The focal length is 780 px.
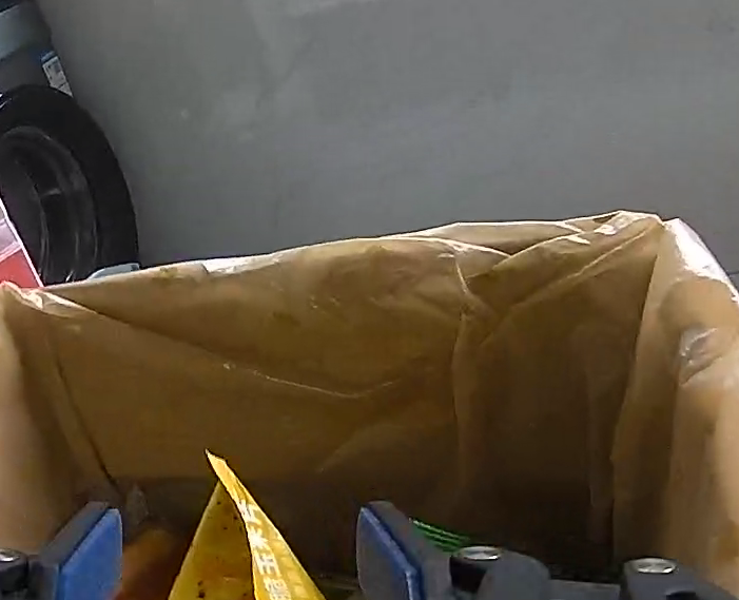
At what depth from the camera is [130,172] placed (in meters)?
1.480

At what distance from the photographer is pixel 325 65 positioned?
1337mm

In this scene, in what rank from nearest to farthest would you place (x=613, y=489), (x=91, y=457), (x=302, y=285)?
(x=613, y=489), (x=302, y=285), (x=91, y=457)

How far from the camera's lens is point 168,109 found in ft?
4.618

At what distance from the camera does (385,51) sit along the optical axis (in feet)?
4.317

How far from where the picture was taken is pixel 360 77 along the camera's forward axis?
1.345 meters

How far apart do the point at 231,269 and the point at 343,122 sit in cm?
112.5

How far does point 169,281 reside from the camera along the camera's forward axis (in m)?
0.315

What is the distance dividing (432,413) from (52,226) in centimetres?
116.1

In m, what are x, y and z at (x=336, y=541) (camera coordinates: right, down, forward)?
(-0.013, 0.107, 0.341)

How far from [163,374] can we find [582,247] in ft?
0.588

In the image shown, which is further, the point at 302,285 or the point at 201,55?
the point at 201,55

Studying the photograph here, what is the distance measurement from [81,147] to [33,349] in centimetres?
105.6

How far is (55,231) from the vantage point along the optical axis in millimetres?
1303

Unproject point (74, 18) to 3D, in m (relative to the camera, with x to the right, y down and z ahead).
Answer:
(-0.532, -0.533, 1.327)

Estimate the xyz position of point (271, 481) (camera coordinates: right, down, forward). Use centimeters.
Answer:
(-4.2, 7.9, 33.7)

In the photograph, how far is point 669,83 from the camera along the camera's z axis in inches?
50.56

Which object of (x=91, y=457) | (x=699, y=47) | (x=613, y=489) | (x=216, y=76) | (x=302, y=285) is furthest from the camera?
(x=216, y=76)

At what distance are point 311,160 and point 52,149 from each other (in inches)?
18.48

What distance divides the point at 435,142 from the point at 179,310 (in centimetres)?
113.4

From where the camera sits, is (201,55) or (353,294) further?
(201,55)

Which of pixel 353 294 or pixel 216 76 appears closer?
pixel 353 294

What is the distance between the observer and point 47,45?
1.295m
